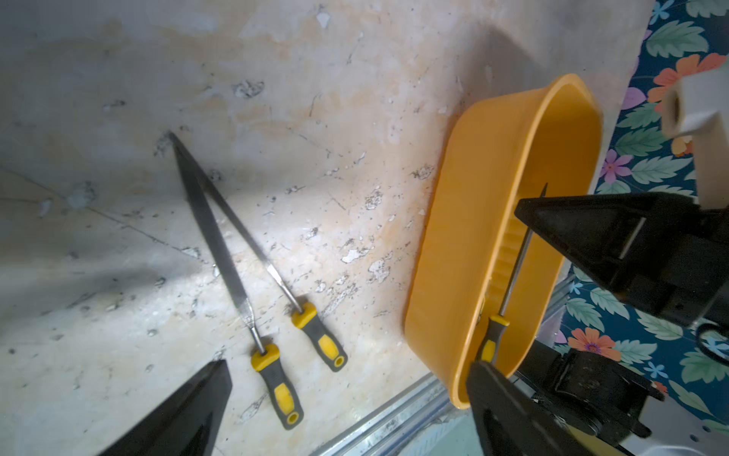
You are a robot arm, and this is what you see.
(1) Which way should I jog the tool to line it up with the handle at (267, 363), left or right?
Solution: The answer is left.
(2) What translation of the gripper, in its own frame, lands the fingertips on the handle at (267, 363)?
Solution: You'd move 51 millimetres to the left, 48 millimetres down and 41 millimetres forward.
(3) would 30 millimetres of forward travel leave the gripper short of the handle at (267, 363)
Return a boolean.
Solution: true
